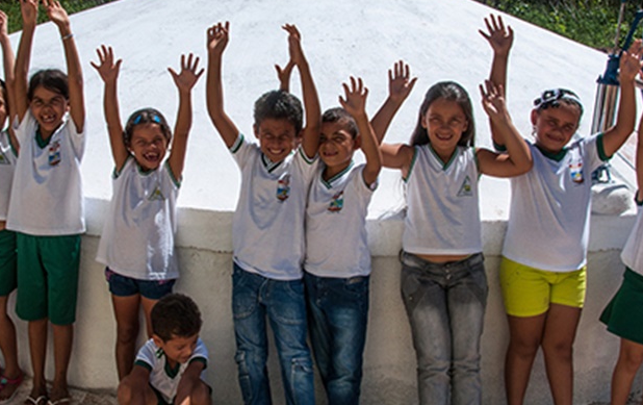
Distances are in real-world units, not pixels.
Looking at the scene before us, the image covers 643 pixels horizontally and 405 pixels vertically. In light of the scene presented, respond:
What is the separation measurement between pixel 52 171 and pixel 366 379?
152cm

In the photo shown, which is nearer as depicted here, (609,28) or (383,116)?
(383,116)

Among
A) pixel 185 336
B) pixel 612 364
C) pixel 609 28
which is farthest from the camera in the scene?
pixel 609 28

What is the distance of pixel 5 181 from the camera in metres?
3.55

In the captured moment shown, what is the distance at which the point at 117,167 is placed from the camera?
11.2 ft

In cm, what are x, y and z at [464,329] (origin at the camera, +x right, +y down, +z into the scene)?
(54, 48, 337)

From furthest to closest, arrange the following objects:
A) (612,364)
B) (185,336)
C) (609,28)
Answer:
(609,28) → (612,364) → (185,336)

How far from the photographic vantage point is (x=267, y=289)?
328 cm

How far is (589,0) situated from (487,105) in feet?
54.6

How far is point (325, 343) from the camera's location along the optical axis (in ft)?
11.1

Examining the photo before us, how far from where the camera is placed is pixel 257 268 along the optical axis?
10.8 ft

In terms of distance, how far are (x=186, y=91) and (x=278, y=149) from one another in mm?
408

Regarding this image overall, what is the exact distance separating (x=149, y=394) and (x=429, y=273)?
1.15 m

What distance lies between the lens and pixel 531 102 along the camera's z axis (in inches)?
167

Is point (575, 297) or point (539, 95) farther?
point (539, 95)

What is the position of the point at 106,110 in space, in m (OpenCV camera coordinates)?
(-0.82, -0.35, 3.29)

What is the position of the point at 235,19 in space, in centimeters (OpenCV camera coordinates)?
(-45, -96, 454)

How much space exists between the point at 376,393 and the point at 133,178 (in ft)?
4.34

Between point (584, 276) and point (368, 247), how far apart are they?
840 mm

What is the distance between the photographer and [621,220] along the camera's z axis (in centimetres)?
367

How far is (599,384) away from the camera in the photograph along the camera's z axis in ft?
12.9

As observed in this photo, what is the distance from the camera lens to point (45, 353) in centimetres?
370
